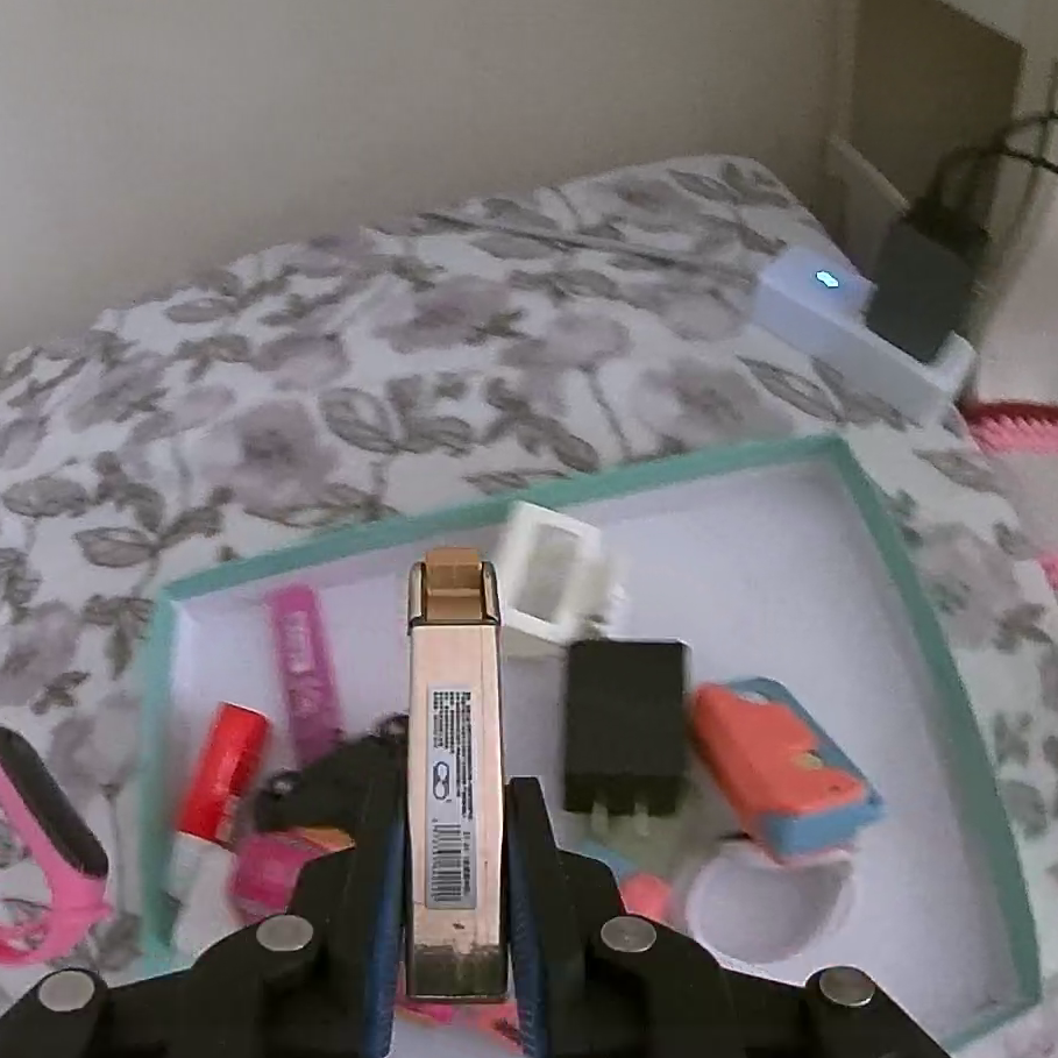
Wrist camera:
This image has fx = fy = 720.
Side to side, the width of the upright gold rectangular case at pixel (x=454, y=767) is about 1.5 centimeters.
Measured in 3D, the distance from the upright gold rectangular case at pixel (x=454, y=767) to the teal-rimmed white tray at pixel (x=937, y=657) is 20.0 centimeters.
